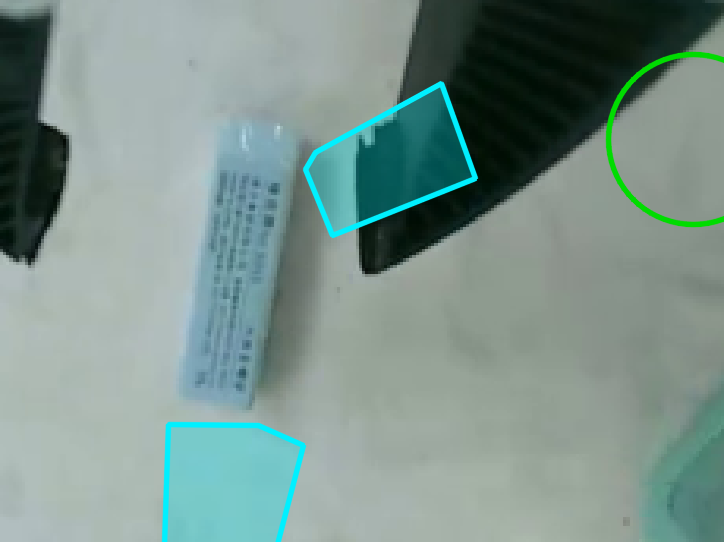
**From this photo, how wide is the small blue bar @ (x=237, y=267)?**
0.6 inches

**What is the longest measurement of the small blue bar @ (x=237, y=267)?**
2.2 inches

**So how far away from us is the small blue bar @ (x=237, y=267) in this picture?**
7.1 inches

